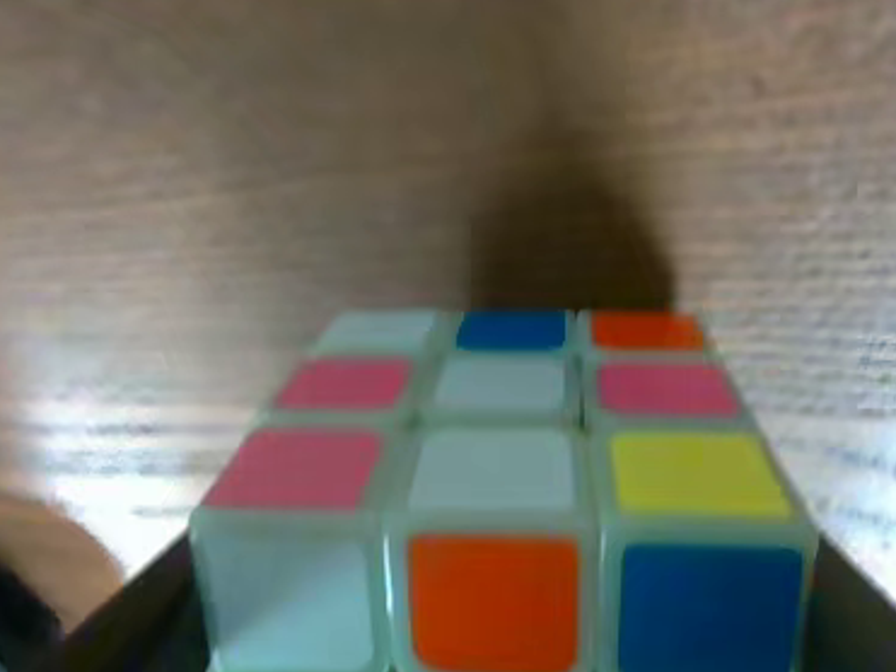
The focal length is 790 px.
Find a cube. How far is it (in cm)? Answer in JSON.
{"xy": [708, 540], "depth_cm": 6.9}
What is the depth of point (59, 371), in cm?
16.8
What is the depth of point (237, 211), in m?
0.144
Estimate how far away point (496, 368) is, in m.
0.100
